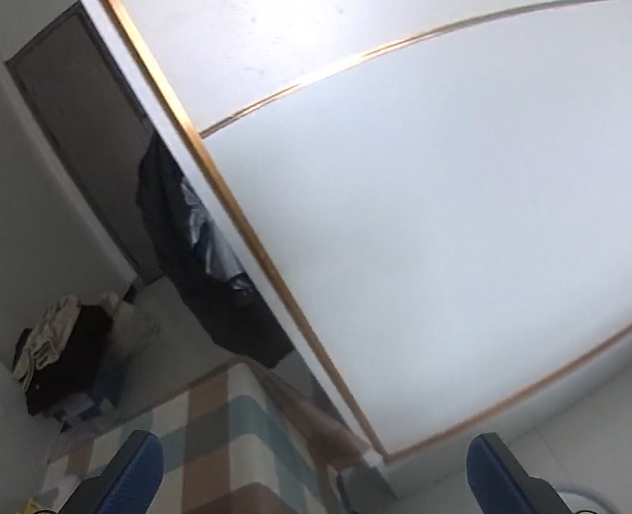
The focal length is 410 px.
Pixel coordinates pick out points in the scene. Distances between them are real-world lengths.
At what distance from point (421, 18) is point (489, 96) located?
11.6 cm

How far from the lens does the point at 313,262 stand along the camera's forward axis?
1.497 feet

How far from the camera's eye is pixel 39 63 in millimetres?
2069

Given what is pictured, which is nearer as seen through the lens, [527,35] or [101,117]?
[527,35]

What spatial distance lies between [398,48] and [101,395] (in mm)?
1620

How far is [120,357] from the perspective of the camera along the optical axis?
1.697m

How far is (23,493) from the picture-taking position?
0.995m

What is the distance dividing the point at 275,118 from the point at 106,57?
98.27 inches

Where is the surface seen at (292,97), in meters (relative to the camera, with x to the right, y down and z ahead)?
(-0.023, -0.161, 0.387)

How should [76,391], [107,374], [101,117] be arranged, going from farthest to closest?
1. [101,117]
2. [107,374]
3. [76,391]

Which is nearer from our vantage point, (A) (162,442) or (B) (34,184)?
(A) (162,442)

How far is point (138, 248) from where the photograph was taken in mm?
2687

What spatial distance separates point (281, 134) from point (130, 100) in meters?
2.401

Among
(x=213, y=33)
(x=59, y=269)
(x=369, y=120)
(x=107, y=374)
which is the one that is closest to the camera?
(x=213, y=33)

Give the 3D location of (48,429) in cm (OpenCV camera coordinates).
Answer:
(-112.1, 66.4, 130.4)

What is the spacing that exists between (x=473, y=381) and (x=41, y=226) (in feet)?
7.680

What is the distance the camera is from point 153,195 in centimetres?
58.6

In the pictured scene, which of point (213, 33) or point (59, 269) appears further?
point (59, 269)

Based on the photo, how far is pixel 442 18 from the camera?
369 millimetres

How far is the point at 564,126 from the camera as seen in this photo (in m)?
0.427

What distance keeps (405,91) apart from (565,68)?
22.1 cm

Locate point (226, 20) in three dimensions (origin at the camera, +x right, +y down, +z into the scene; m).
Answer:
(-0.086, -0.238, 0.347)

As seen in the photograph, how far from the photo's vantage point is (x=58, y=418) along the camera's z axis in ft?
4.581
